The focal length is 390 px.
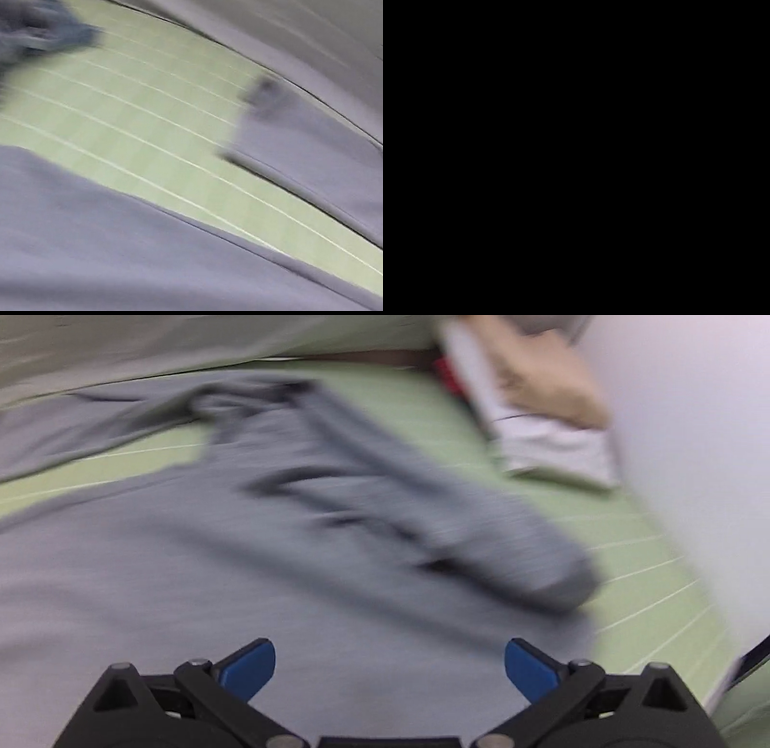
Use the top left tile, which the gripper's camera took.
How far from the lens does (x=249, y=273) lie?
0.303 m

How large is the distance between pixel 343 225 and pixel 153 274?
23.4 centimetres

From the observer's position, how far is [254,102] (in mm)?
486

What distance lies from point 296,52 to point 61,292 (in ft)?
1.609

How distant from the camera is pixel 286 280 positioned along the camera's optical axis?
12.29 inches

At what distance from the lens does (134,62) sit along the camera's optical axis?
18.96 inches

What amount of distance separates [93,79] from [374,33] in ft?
1.285

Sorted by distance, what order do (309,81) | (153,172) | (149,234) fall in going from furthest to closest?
(309,81) → (153,172) → (149,234)

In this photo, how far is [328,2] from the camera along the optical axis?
0.497 m

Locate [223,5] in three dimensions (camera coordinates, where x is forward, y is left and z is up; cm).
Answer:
(56.9, -5.8, 23.6)

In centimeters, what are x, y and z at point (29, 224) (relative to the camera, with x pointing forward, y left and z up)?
(26.7, 12.1, -5.0)

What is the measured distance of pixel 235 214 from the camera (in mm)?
349

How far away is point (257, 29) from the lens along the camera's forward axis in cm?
57.4

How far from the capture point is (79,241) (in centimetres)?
27.2

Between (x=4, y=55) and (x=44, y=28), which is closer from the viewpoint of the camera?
(x=4, y=55)

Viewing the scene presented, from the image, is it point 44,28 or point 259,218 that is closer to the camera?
point 259,218

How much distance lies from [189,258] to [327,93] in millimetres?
400

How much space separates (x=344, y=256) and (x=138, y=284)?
0.222 m

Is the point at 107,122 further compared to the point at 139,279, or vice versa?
the point at 107,122

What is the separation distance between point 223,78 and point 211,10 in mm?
137

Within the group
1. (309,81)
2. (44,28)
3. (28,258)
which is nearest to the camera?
(28,258)

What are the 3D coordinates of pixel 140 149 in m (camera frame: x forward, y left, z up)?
(0.367, 0.048, 0.006)

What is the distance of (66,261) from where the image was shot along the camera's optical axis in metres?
0.254
